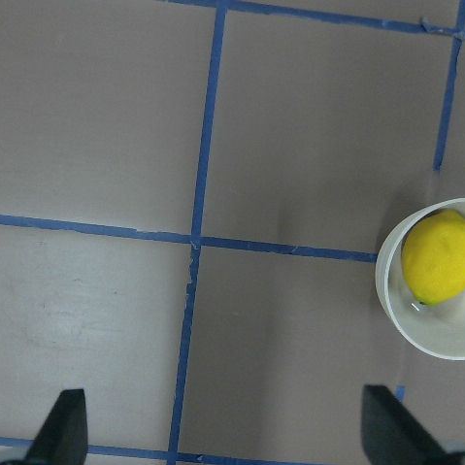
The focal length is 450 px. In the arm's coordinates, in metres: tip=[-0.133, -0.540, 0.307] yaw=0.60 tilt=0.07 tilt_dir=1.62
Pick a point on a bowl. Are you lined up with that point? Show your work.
Bowl: at (421, 338)
Spot straight below the gripper: (188, 274)
Gap right in the picture ≈ 0.224 m
Gap up in the picture ≈ -0.060 m
Picture right, in the arm's axes = (cos(yaw), sin(yaw)) = (cos(0.60), sin(0.60)) = (0.825, 0.565)
Picture up, in the arm's axes = (-sin(yaw), cos(yaw)) = (-0.565, 0.825)
Move = gap right · picture right + gap up · picture up = 0.224 · (0.825, 0.565) + (-0.060) · (-0.565, 0.825) = (0.219, 0.077) m
Goal = tip + move = (-0.133, -0.540) + (0.219, 0.077) = (0.086, -0.463) m
Distance to move = √(0.219² + 0.077²) = 0.232 m
Lined up (within 0.02 m)? 0.232 ≥ 0.02, so no
